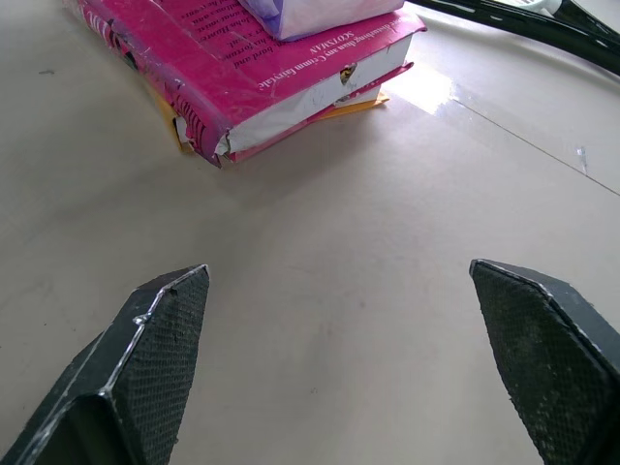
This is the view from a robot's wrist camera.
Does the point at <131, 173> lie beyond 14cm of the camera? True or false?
True
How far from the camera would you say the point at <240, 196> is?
18.9cm
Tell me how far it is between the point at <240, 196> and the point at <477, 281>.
12.2cm
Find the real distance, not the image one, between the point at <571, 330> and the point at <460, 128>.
21.1cm
